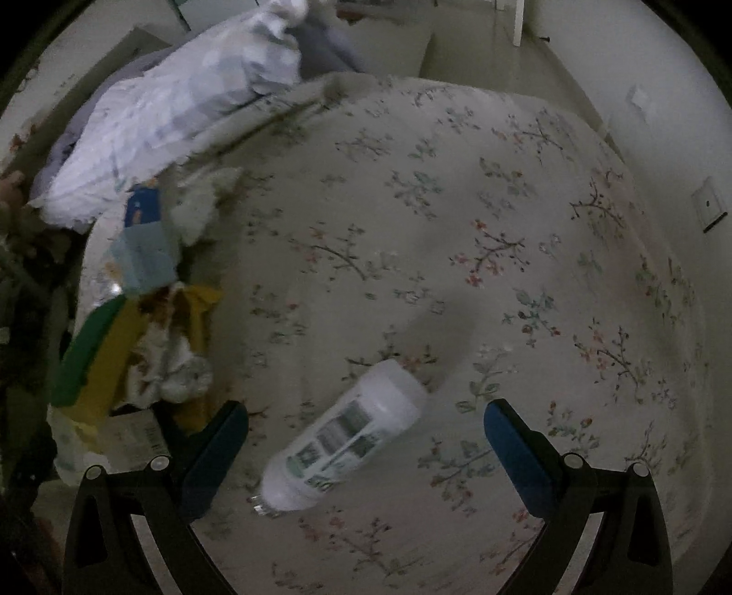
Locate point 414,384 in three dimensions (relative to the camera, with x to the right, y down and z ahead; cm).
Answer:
(2.2, 3.0, 13.4)

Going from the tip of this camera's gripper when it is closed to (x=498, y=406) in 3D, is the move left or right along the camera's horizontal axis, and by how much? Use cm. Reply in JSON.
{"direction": "right", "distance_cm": 4.7}

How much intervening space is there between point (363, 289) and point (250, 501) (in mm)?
165

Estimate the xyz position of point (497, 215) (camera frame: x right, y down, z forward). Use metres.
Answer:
(0.096, -0.078, 0.183)

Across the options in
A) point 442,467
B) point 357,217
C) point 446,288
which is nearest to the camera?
point 442,467

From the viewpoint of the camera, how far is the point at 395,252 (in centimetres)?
18.8

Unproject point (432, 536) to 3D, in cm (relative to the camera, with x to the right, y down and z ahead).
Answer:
(3.9, 13.2, 13.4)

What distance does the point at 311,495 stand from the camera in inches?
4.91

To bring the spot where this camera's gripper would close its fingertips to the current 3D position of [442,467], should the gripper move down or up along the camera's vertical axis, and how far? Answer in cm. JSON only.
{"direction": "down", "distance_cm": 4.9}

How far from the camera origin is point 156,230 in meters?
0.162

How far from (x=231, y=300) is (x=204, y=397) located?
7.5 cm

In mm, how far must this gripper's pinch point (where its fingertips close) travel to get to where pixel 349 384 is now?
40

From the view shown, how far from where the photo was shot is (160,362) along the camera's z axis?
131 mm

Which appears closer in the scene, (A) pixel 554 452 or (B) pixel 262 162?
(A) pixel 554 452

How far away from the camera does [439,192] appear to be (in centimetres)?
19.6

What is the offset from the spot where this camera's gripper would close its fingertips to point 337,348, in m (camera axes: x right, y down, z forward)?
(-0.020, -0.020, 0.045)

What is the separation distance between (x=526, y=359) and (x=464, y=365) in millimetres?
41

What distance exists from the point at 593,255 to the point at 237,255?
28.0 centimetres

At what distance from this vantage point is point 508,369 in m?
0.155

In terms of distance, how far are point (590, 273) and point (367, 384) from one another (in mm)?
177

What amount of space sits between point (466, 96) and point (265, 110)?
203 mm

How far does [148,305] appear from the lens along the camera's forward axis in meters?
0.151

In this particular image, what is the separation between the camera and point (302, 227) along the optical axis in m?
0.204

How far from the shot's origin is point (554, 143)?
0.558 ft

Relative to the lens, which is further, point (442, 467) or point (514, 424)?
point (442, 467)

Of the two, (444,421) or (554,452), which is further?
(444,421)

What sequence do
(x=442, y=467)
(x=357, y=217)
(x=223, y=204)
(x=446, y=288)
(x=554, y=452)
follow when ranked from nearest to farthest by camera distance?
(x=554, y=452) → (x=442, y=467) → (x=446, y=288) → (x=357, y=217) → (x=223, y=204)
